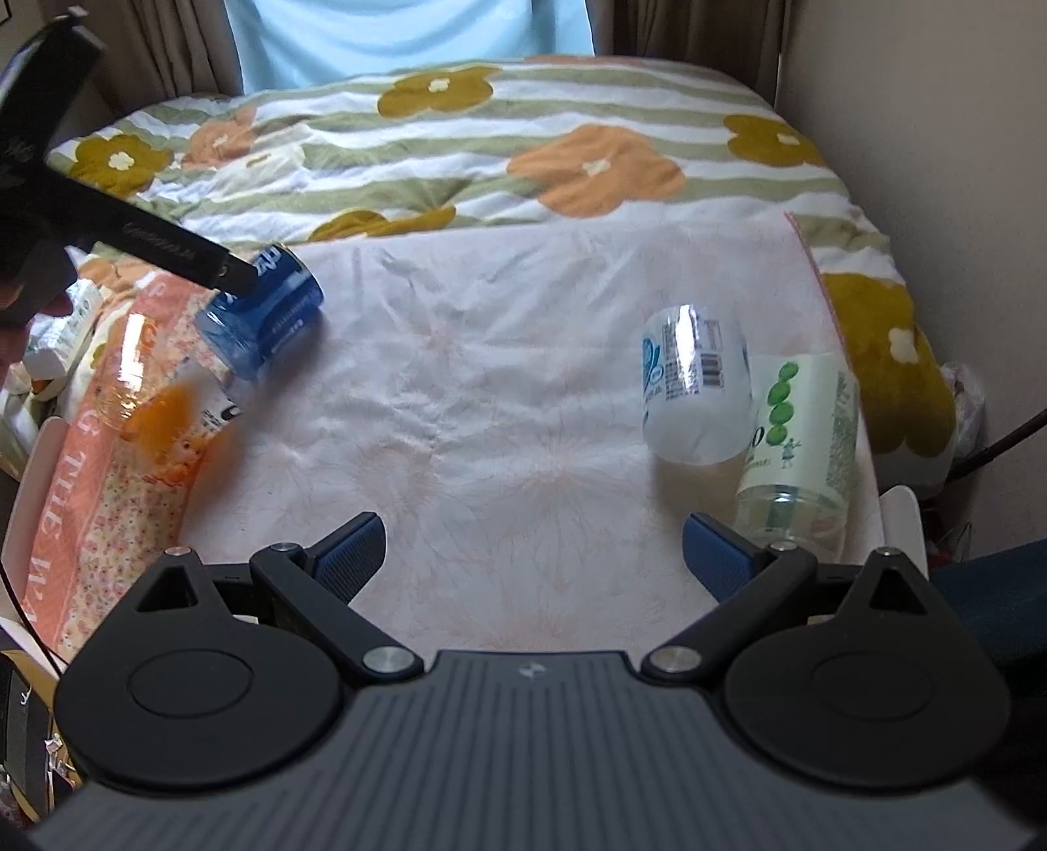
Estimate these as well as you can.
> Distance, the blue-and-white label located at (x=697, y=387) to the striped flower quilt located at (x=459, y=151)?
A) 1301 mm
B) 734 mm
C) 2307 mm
B) 734 mm
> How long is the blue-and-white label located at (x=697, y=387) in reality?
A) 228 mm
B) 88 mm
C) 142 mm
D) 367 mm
B) 88 mm
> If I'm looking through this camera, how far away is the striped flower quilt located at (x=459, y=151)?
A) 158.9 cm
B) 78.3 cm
B) 78.3 cm
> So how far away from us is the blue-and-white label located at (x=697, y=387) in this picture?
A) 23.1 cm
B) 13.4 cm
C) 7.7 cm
A) 23.1 cm
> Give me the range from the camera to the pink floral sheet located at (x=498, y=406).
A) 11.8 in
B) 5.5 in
A) 11.8 in
